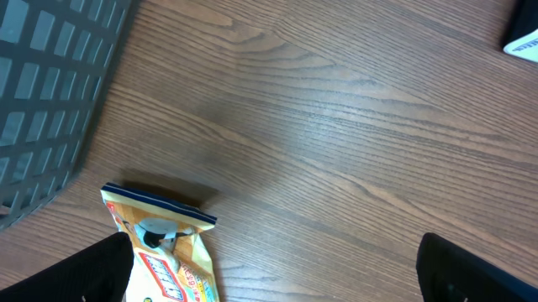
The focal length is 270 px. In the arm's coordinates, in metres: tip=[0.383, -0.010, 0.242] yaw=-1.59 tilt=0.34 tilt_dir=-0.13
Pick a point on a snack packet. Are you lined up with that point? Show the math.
Snack packet: at (172, 277)
Going straight down, the gripper lands at: (261, 156)
Error right in the image ~ -0.102 m
Error up in the image ~ -0.136 m
Image right, in the arm's axes = (cos(yaw), sin(yaw)) = (cos(-1.59), sin(-1.59)) = (-0.019, -1.000)
Image up, in the arm's axes = (-sin(yaw), cos(yaw)) = (1.000, -0.019)
Move = error right * image right + error up * image up = -0.102 * (-0.019, -1.000) + (-0.136) * (1.000, -0.019) = (-0.134, 0.105) m
New position = tip + move = (0.383, -0.010) + (-0.134, 0.105) = (0.249, 0.095) m
Distance to move = sqrt((-0.134)**2 + 0.105**2) = 0.170 m
Lined up (within 0.02 m)? 0.170 >= 0.02, so no
